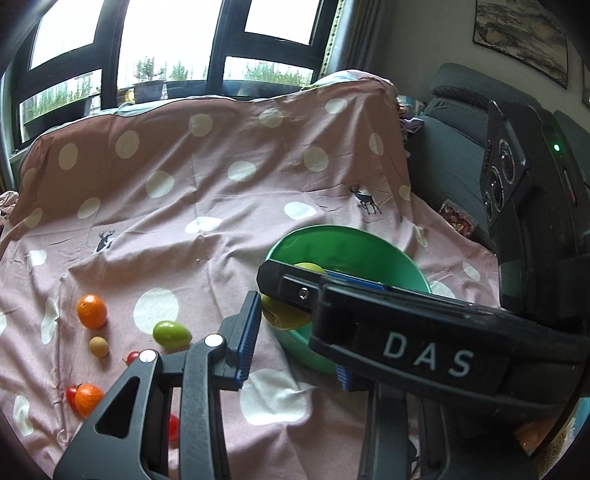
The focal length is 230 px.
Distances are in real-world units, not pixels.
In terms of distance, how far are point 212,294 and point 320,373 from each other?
16.3 cm

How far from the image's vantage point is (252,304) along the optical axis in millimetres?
106

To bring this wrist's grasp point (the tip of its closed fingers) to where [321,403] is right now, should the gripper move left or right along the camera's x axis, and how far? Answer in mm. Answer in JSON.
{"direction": "right", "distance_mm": 25}

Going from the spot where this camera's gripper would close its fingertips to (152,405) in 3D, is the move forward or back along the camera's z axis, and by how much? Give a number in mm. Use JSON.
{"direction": "back", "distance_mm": 84}

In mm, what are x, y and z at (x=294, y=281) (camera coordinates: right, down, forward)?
(-1, 17, 95)

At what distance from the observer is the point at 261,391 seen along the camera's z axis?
0.615 feet

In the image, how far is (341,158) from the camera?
0.577m

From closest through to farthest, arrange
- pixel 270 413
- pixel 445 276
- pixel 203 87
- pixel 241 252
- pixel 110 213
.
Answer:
pixel 270 413, pixel 241 252, pixel 110 213, pixel 445 276, pixel 203 87

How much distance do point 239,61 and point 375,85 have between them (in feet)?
2.786

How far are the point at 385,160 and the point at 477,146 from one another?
0.429 meters

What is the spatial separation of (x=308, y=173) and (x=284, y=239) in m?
0.341

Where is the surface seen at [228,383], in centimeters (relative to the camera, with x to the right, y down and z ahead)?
(-2.4, 5.0, 6.6)

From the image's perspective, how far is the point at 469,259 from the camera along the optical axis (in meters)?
0.500

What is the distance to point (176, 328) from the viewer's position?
0.210 m

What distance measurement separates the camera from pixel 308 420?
15.6 cm

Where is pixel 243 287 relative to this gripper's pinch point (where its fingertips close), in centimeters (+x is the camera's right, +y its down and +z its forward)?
(-6.4, 2.2, 13.8)

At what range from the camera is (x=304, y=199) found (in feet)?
1.707

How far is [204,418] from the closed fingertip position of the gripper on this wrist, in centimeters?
9.1

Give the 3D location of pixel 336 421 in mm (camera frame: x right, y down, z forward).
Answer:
(39, 174, 165)

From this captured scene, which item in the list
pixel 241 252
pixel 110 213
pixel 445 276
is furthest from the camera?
pixel 445 276

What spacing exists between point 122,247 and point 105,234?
102mm

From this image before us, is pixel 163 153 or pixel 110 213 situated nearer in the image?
pixel 110 213

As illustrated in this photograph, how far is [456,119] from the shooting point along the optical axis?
65.6 cm

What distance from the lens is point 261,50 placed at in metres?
0.921

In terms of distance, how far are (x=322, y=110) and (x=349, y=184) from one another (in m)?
0.250

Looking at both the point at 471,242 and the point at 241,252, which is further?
the point at 471,242

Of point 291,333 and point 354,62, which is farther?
point 354,62
